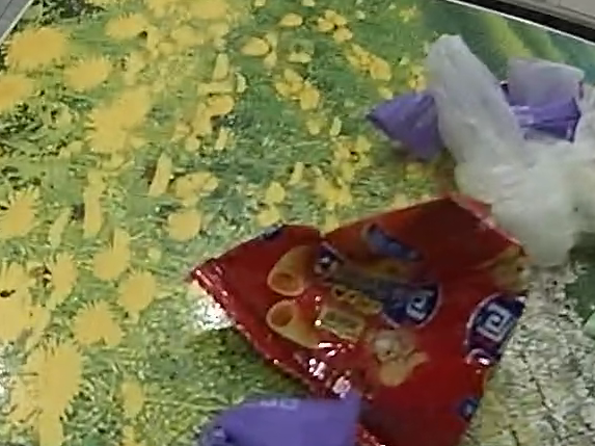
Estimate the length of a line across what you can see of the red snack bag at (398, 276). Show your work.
True size ~ 6.0 cm
Edges: (305, 382), (463, 205)
Size in pixels = sqrt((463 - 305)**2 + (382 - 205)**2) = 237 px
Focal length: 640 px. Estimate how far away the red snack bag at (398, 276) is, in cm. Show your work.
Distance from the camera = focal length * true size / size in pixels = 640 * 6.0 / 237 = 16.2 cm
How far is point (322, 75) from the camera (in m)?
0.29
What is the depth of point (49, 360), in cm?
16.4
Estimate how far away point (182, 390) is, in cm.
16.7
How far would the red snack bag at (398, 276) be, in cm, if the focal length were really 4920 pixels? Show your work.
Distance from the camera = focal length * true size / size in pixels = 4920 * 6.0 / 237 = 124.6 cm
